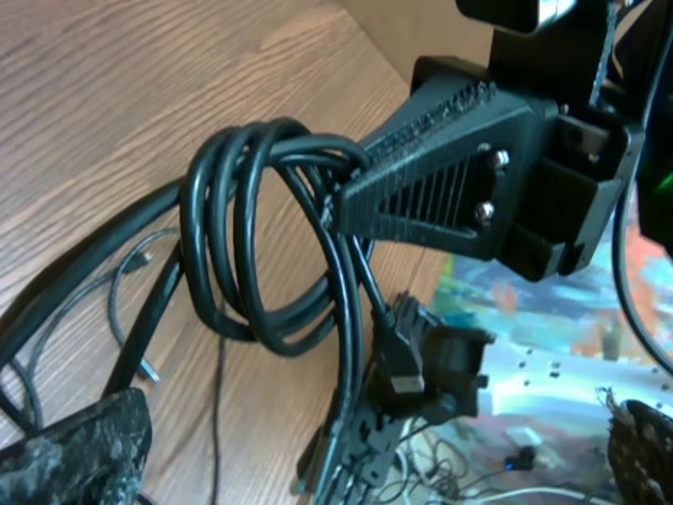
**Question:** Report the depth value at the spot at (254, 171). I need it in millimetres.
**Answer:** approx. 119 millimetres

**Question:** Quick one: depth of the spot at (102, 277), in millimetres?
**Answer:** approx. 440 millimetres

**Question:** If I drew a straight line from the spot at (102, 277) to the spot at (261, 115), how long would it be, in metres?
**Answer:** approx. 0.295 metres

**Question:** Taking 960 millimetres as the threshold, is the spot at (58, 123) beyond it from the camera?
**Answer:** no

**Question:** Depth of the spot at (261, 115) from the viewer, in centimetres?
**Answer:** approx. 62.6 centimetres

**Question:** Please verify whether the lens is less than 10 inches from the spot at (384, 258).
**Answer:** no

